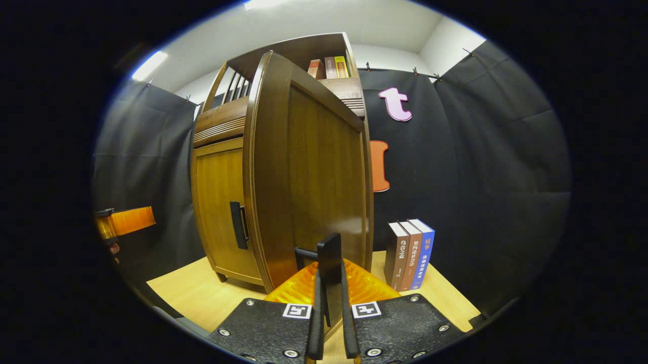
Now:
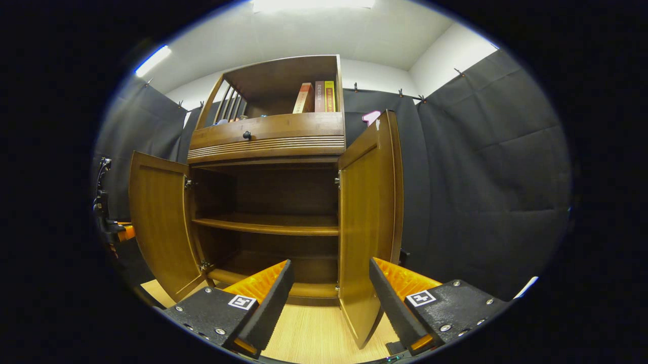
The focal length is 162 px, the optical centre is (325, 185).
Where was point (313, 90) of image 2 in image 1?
[323, 65]
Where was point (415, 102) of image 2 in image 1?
[431, 80]
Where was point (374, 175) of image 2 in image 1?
moved
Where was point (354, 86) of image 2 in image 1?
[366, 65]
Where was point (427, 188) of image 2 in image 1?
[453, 167]
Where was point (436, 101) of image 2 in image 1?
[452, 79]
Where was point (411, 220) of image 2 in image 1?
[439, 203]
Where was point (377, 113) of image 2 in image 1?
[393, 90]
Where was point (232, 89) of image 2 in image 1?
[238, 75]
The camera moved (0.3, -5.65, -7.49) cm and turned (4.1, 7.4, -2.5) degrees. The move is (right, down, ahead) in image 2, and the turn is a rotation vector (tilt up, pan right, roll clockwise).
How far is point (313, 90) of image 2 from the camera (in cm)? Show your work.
Same point in image 1: (323, 65)
Lens distortion: too large to triangulate
Depth ≈ 67.8 cm
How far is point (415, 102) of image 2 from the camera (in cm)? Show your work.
Same point in image 1: (431, 80)
Lens distortion: too large to triangulate
Depth ≈ 109.9 cm
